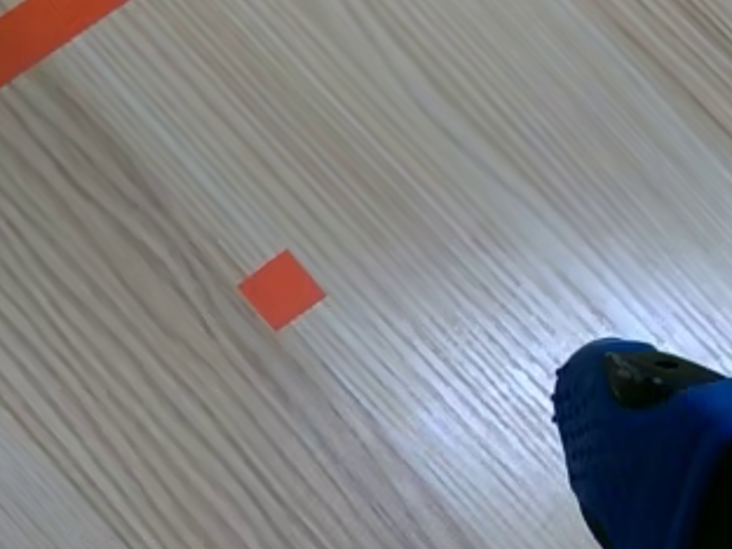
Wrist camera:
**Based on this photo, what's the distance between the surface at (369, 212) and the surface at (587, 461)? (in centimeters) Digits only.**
19.1

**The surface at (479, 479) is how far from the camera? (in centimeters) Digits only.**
27.6

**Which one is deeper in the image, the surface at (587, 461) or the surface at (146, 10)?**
surface at (146, 10)

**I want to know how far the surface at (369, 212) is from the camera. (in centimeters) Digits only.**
29.5

